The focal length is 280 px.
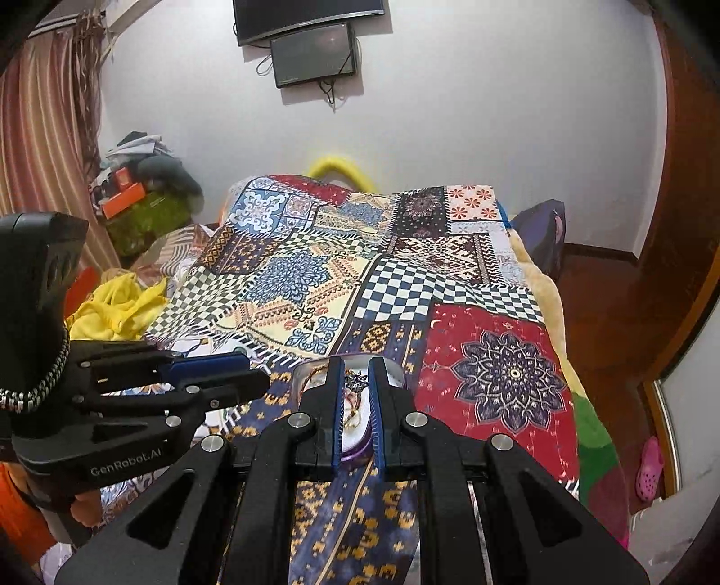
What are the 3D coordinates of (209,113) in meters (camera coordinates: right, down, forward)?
(-0.801, -1.044, 1.170)

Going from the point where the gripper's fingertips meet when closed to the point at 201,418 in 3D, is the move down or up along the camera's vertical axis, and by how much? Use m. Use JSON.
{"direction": "down", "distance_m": 0.019}

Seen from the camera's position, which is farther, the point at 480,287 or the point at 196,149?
the point at 196,149

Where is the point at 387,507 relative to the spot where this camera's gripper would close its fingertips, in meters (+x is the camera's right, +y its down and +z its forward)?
(0.024, 0.107, 0.020)

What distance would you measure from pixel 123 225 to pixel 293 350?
5.254 feet

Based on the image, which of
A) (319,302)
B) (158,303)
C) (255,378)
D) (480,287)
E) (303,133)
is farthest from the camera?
(303,133)

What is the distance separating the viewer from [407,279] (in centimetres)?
35.9

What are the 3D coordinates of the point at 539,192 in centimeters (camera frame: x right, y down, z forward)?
(100.0, -56.0, 115.1)

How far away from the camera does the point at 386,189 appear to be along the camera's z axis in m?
1.351

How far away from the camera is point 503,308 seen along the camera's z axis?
322 millimetres

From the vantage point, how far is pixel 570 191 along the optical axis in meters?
1.086

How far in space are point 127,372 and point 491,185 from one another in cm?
150.9

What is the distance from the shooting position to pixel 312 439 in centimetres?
7.2

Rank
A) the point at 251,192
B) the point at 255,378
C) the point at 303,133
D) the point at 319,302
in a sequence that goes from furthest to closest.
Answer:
1. the point at 303,133
2. the point at 251,192
3. the point at 319,302
4. the point at 255,378

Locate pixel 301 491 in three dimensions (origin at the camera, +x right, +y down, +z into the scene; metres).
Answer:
(-0.038, 0.148, 0.172)

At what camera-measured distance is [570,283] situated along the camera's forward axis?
45.56 inches

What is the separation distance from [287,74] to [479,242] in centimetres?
116.3

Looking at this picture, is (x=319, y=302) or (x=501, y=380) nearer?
(x=501, y=380)

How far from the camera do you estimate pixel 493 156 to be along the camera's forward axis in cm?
110.7

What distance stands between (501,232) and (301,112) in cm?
114.5

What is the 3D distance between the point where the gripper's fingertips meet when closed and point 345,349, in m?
0.158

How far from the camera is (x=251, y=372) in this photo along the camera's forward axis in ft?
0.470

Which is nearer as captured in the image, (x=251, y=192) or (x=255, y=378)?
(x=255, y=378)

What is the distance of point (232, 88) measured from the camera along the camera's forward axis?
3.519 ft

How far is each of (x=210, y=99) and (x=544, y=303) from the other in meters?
1.736

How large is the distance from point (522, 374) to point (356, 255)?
280 millimetres

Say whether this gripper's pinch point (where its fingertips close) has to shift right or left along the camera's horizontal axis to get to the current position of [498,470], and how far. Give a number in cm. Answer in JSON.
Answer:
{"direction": "right", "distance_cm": 3.5}
